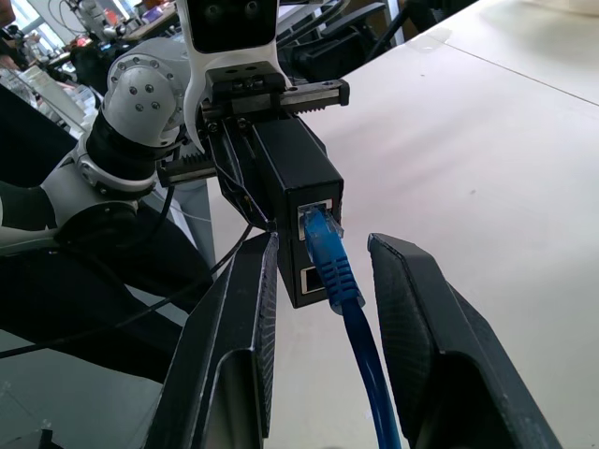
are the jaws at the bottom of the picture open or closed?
they're open
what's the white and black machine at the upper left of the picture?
a robot arm
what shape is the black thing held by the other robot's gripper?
it's a rectangular box shape.
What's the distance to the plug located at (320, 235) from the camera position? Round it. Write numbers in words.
Eleven centimetres.
